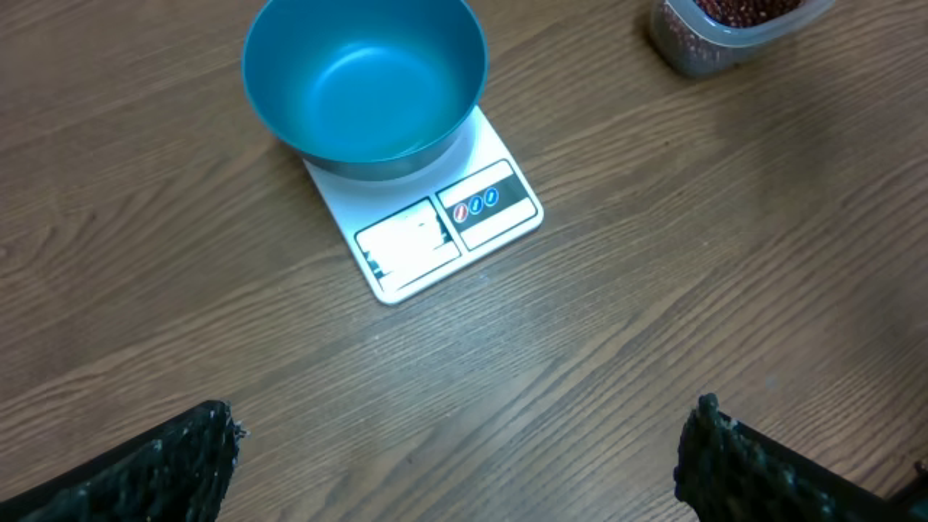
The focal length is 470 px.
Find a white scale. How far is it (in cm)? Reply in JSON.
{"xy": [424, 222], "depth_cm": 37.4}
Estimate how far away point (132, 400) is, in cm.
34.2
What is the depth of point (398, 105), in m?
0.384
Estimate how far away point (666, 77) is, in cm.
45.3
